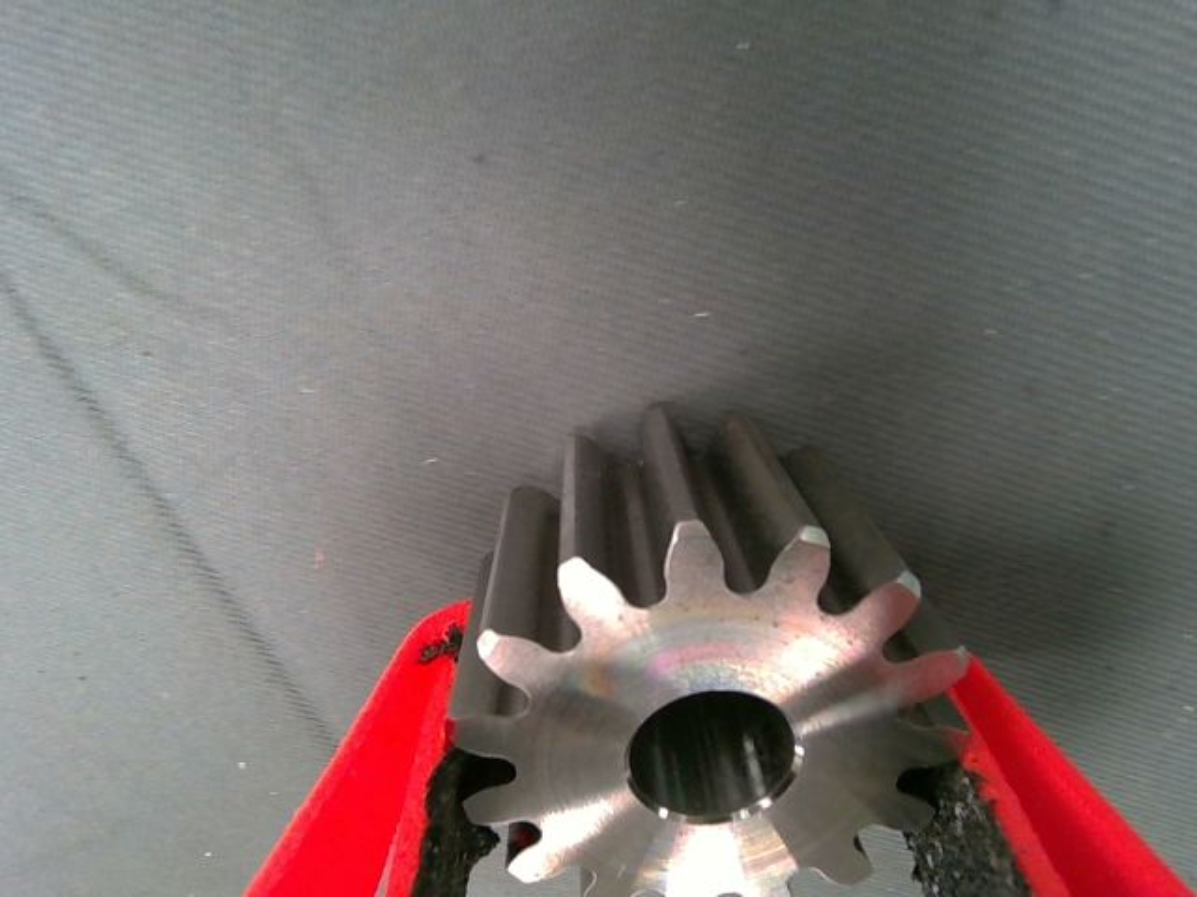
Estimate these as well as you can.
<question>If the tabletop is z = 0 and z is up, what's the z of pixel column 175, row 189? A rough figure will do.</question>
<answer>0cm</answer>
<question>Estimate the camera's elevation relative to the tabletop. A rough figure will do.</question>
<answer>8cm</answer>
